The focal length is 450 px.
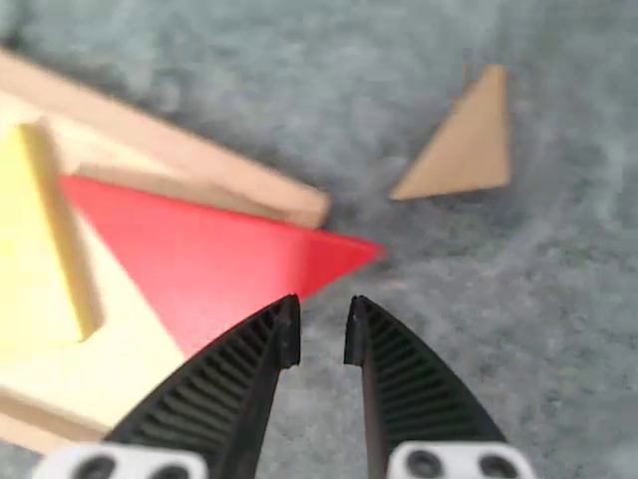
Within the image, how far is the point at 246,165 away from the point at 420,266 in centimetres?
6.5

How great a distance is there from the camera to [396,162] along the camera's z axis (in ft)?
0.47

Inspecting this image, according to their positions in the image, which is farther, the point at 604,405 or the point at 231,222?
the point at 604,405

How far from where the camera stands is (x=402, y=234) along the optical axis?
0.485 feet

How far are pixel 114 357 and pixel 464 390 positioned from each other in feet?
0.39

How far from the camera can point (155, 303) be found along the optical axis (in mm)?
146

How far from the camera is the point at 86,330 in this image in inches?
5.83

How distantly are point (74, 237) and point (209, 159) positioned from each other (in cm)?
5.3

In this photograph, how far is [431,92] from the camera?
0.449 feet

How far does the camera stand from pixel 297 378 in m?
0.16

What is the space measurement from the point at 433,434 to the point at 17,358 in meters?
0.14

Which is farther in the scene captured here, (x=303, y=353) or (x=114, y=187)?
(x=303, y=353)

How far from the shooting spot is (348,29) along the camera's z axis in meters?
0.13

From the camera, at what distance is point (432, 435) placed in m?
0.08

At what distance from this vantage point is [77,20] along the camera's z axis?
0.13 metres

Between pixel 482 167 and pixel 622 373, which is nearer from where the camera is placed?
pixel 482 167

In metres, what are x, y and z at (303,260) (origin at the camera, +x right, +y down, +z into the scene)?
(-0.003, 0.008, 0.138)

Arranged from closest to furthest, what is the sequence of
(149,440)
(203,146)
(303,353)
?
(149,440), (203,146), (303,353)

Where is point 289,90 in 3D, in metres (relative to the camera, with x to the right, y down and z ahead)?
(-0.007, -0.043, 0.138)

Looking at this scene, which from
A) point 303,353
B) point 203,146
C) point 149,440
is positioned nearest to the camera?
point 149,440

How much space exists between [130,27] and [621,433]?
0.703 ft

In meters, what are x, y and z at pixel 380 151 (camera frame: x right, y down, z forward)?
(0.021, -0.026, 0.141)
